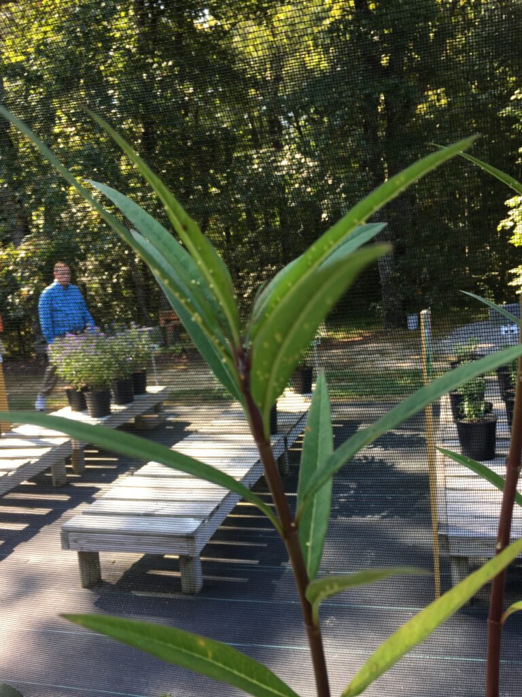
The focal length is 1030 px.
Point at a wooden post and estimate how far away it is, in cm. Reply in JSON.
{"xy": [431, 439], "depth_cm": 502.3}
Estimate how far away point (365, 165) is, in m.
4.58
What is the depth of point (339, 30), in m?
4.47
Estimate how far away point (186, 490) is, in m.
5.58
